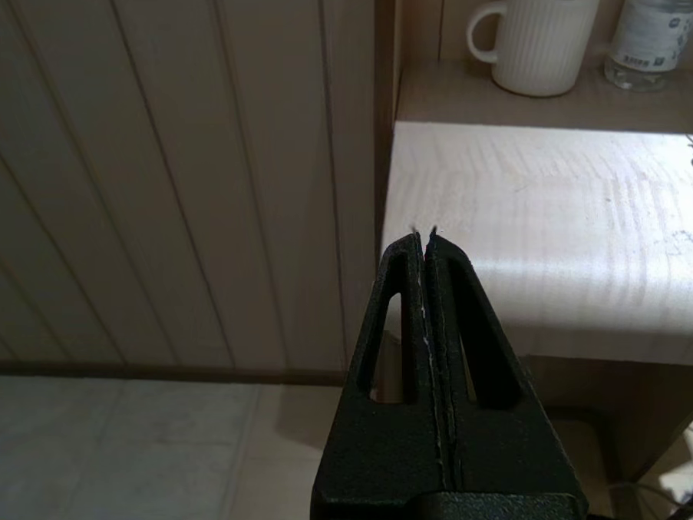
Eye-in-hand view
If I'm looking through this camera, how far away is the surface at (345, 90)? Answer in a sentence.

The distance between the lens and the surface at (345, 90) is 640 mm.

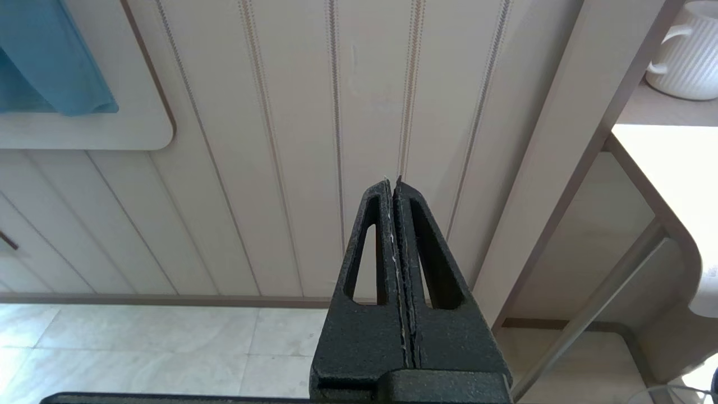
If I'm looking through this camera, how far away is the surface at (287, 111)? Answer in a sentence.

The distance between the lens and the surface at (287, 111) is 626 mm.

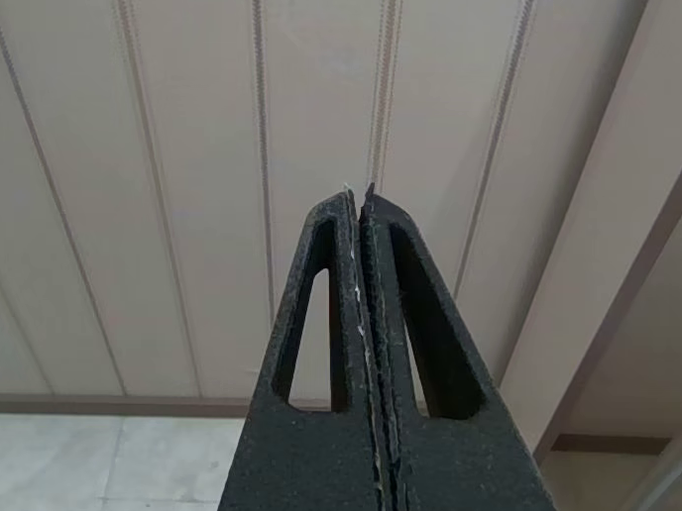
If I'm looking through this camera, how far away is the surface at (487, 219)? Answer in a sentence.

The distance between the lens and the surface at (487, 219) is 758 mm.

